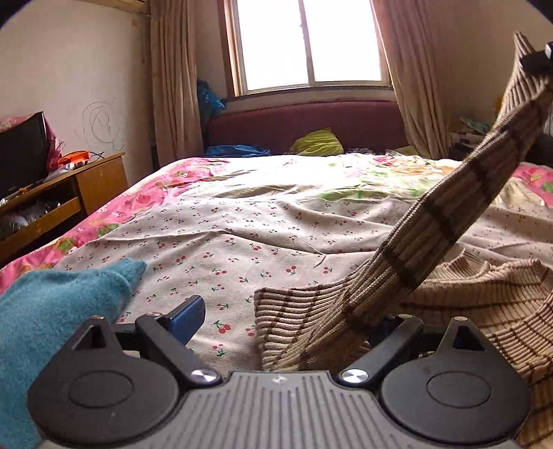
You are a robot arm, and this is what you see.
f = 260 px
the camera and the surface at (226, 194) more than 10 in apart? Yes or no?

yes

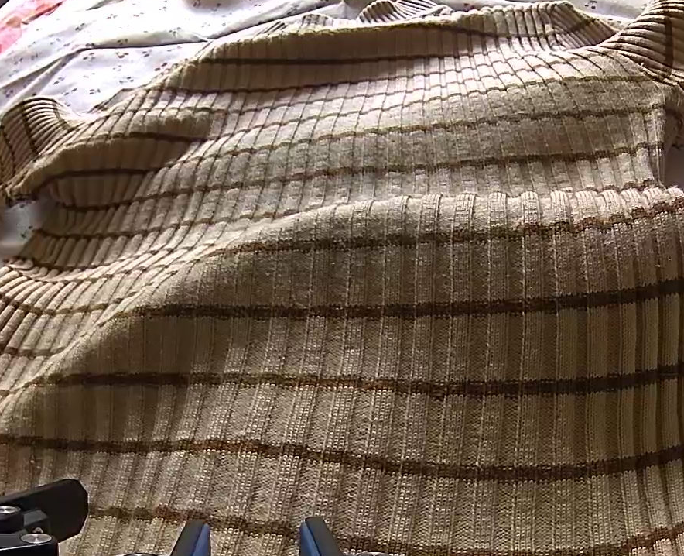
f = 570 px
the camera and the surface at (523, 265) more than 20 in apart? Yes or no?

no

